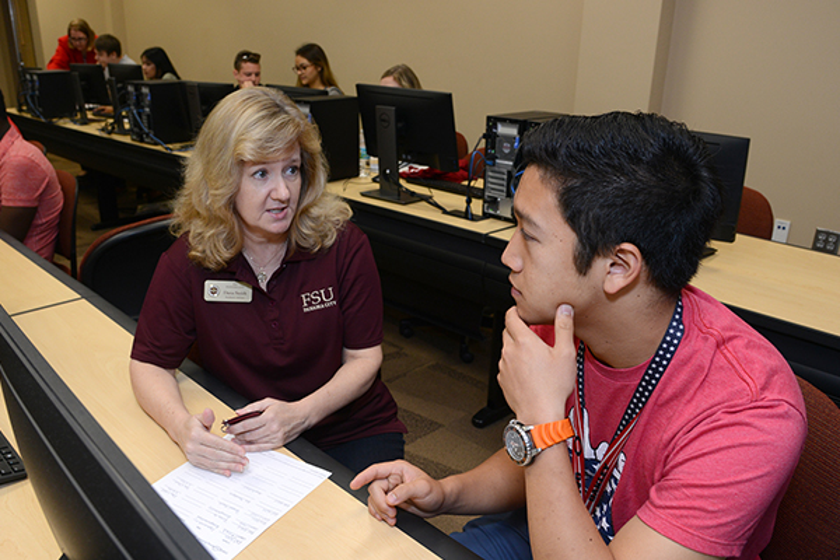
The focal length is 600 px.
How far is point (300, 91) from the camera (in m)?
3.590
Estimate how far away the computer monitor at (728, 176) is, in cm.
197.7
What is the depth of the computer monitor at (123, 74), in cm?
516.8
